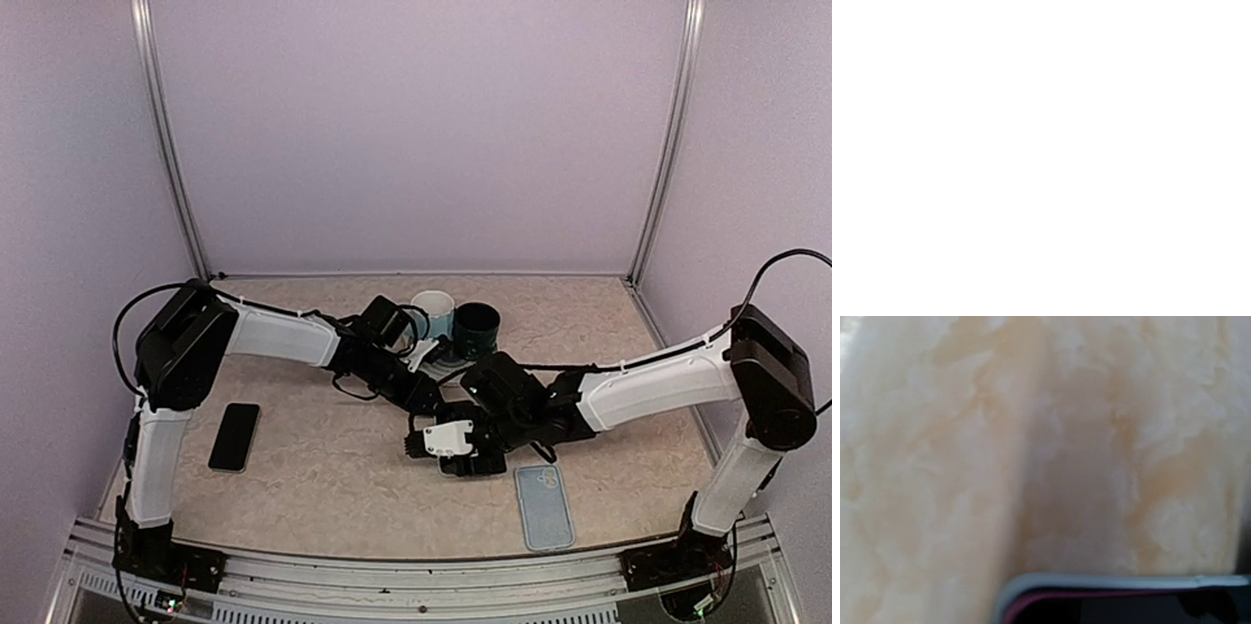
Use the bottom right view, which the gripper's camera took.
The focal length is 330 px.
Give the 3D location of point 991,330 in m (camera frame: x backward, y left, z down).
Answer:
(-0.114, 0.018, -0.051)

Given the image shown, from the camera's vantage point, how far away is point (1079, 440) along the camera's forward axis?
0.124 m

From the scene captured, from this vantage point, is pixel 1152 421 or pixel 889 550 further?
pixel 1152 421

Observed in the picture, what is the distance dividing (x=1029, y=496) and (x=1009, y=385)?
4.0 centimetres

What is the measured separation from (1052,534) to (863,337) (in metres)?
0.096

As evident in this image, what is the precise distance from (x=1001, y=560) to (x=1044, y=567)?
1.6cm

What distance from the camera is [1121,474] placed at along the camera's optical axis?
0.426 ft

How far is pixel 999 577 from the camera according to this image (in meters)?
0.111

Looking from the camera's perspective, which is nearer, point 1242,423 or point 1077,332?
point 1077,332

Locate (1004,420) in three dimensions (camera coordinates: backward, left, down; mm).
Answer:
(-114, 13, -18)

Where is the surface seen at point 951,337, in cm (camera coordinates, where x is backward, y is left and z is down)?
(-10.8, 3.2, -4.7)

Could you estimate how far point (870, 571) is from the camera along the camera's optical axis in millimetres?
96

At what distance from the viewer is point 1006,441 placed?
0.374 feet

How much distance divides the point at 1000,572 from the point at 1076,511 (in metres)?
0.036

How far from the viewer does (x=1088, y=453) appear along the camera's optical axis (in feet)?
0.411

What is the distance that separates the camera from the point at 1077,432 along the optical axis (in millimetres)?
124

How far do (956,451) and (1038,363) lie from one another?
0.147ft

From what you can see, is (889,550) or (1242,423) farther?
(1242,423)

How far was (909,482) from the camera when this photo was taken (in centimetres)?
10.2

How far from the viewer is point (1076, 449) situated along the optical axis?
12.3cm

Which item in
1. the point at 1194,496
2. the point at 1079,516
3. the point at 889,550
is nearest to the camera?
the point at 889,550

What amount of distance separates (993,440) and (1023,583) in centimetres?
5.1

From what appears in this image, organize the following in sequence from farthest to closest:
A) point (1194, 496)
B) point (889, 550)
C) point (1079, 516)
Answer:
point (1194, 496)
point (1079, 516)
point (889, 550)
